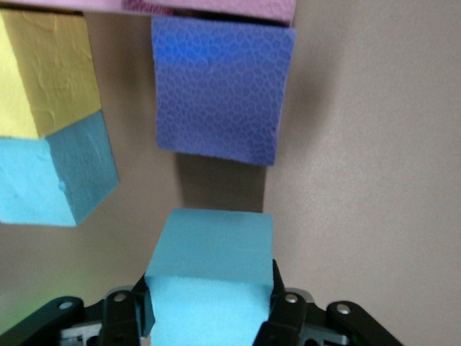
Looking through the camera, the yellow block @ [44, 71] is about fifteen centimetres away.
Looking through the camera, the purple block @ [224, 87] is about twelve centimetres away.
Looking through the camera, the light blue cube @ [210, 277] is about thirteen centimetres away.
For the purple block @ [224, 87], the width is six centimetres.
